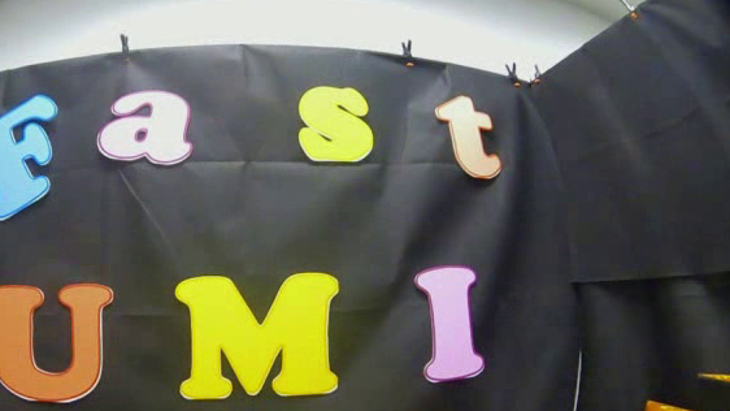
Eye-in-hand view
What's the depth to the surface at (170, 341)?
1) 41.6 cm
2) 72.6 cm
2)
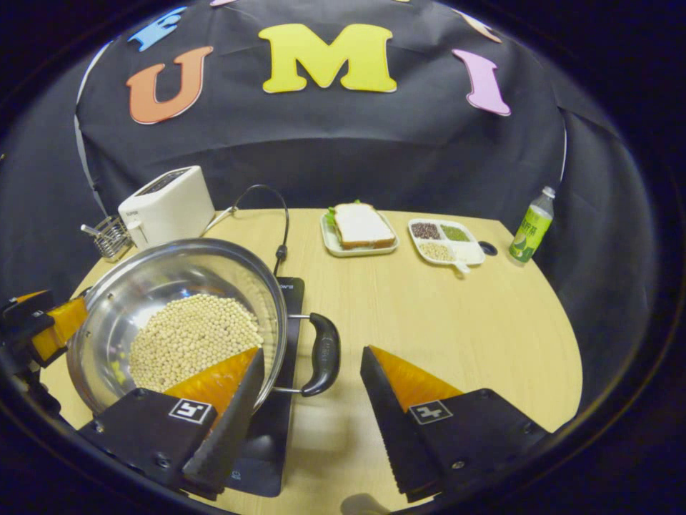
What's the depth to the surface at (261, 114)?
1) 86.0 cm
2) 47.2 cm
2)
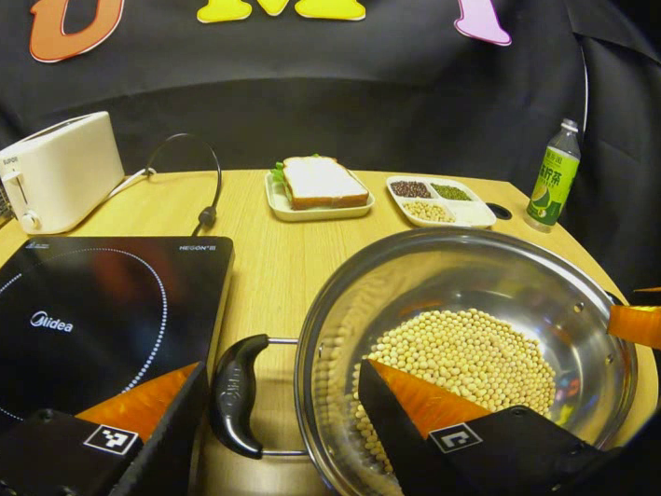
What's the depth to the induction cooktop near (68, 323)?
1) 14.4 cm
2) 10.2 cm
1)
